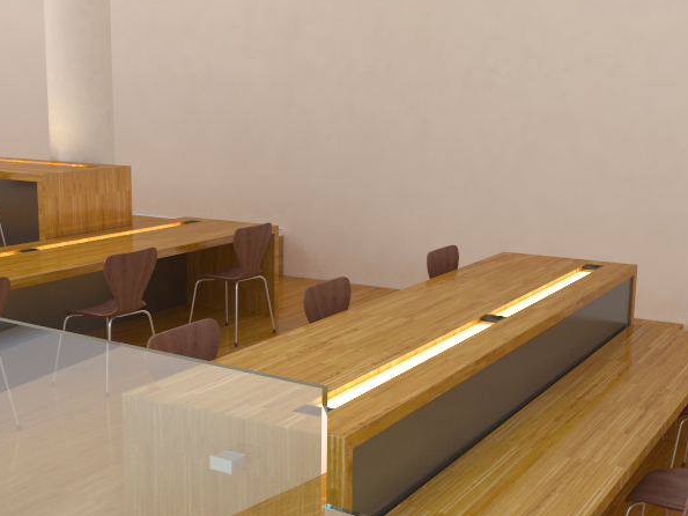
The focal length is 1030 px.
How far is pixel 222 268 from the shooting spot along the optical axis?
696 centimetres

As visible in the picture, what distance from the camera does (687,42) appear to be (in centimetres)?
651

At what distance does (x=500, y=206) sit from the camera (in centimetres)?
729

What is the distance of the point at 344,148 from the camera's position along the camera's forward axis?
25.7 ft

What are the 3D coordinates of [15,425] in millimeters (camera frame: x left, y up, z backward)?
(1055, -537, -3298)

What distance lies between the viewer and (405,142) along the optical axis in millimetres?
7587

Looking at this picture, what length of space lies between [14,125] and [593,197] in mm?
5437

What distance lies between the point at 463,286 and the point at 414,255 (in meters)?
2.89

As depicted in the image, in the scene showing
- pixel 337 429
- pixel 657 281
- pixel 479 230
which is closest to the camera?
pixel 337 429

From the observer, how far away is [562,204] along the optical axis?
706 cm

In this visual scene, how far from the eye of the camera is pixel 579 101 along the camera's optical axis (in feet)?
22.7

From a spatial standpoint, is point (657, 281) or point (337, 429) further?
point (657, 281)

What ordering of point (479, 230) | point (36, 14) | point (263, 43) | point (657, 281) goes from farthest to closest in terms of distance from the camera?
1. point (36, 14)
2. point (263, 43)
3. point (479, 230)
4. point (657, 281)

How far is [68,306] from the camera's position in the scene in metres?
6.15

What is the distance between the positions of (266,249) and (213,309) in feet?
1.99

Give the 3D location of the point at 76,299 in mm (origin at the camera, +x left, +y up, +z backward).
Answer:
(1609, -249, -6204)

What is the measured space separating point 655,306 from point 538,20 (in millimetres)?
2081

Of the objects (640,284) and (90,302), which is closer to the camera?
(90,302)

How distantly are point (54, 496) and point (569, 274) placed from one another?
2.92 metres

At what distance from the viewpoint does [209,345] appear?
3.65 metres

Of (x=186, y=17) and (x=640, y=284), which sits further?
(x=186, y=17)

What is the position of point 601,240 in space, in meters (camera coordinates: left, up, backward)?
(-1.76, 0.12, -6.96)

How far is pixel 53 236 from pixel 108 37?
1.61 metres
